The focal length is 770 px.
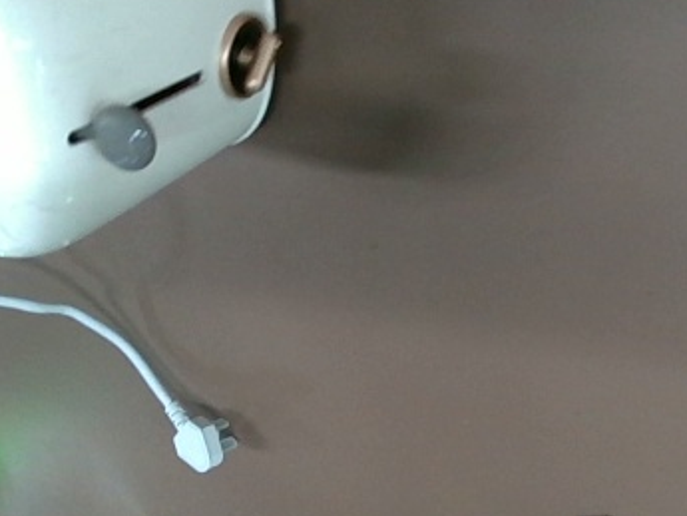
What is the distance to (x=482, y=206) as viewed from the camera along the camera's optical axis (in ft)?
1.265

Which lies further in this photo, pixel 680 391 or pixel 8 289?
pixel 8 289

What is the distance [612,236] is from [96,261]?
349mm

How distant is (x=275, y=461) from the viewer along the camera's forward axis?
0.565 metres

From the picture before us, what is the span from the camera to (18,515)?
792 millimetres

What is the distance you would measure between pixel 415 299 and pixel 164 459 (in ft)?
0.974

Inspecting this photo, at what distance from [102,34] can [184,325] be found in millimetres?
282

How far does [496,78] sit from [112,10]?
16.6 centimetres

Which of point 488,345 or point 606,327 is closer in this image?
point 606,327

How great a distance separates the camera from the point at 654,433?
40.4cm

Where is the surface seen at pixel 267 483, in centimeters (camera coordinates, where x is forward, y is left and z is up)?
(58.1, 5.5, -16.8)

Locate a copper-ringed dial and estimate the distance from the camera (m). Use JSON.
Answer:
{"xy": [249, 56], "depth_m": 0.356}

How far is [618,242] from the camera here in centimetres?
36.0

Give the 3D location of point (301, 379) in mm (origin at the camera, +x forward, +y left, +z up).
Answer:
(509, 26, -80)

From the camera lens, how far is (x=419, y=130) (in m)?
0.382

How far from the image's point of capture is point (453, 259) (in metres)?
0.410

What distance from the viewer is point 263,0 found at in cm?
36.3

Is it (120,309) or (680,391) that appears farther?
(120,309)
